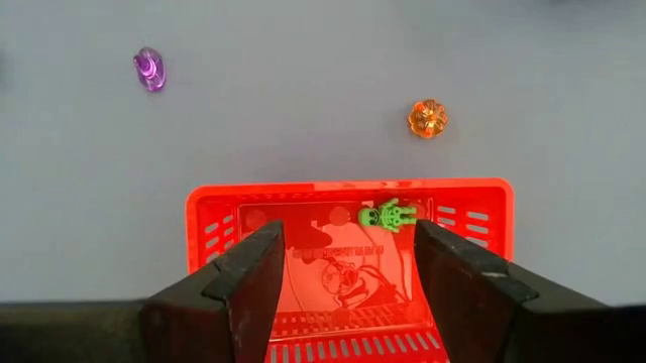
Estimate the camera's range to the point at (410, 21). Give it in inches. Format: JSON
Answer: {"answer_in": 8.3}
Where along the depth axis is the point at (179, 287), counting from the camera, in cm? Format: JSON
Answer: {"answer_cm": 6.1}
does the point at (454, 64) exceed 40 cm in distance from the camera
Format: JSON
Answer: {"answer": false}
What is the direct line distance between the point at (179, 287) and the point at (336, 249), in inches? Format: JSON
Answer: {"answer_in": 5.9}
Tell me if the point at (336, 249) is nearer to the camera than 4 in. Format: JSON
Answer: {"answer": false}
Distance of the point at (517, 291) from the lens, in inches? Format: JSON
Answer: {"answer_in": 2.4}
